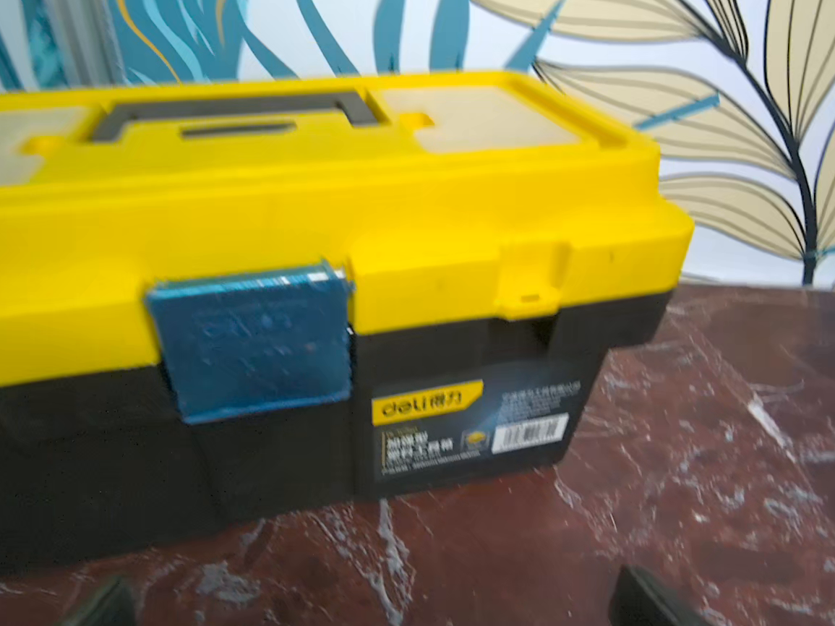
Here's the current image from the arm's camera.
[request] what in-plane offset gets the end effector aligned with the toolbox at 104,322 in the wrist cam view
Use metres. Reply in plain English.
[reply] Aiming the tool tip at the toolbox at 104,322 without moving forward requires 0.087 m left and 0.016 m up.
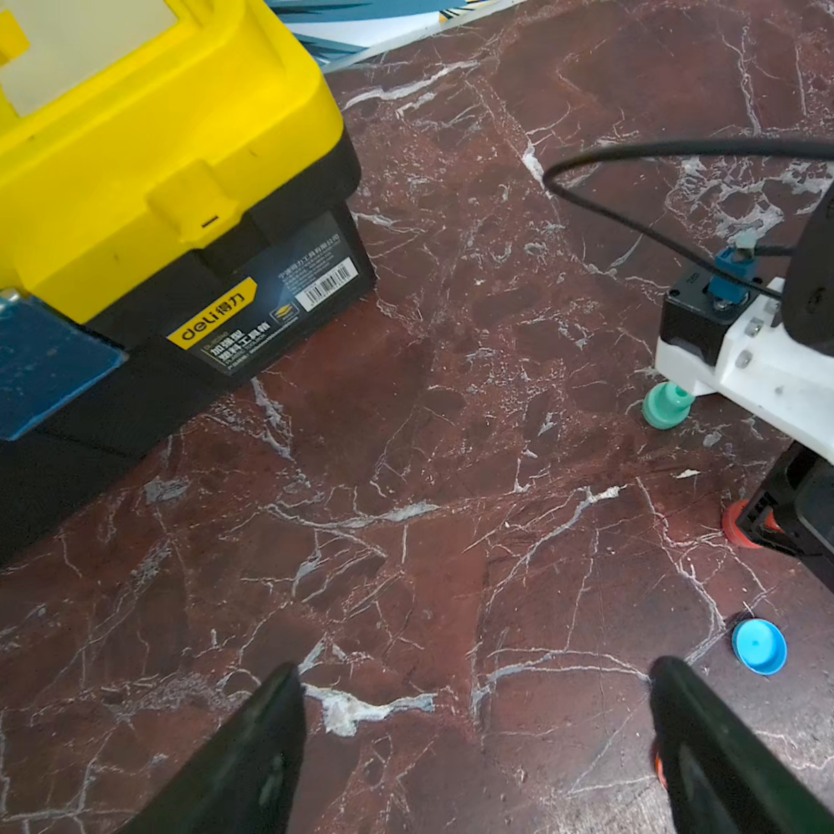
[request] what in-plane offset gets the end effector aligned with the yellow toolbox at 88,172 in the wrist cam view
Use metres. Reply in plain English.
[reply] Aiming the tool tip at the yellow toolbox at 88,172 without moving forward requires 0.148 m left and 0.085 m up.
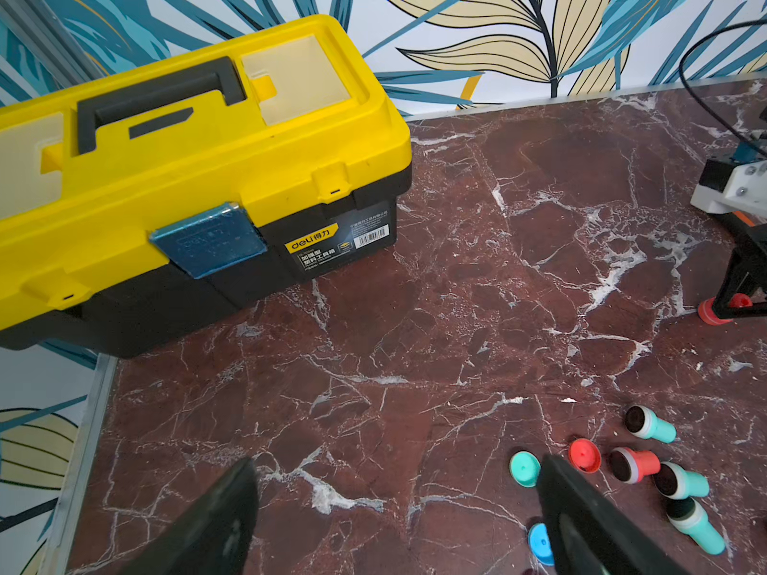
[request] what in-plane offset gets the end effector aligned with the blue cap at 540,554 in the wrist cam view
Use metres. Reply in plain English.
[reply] Aiming the tool tip at the blue cap at 540,554 without moving forward requires 0.119 m right and 0.220 m down.
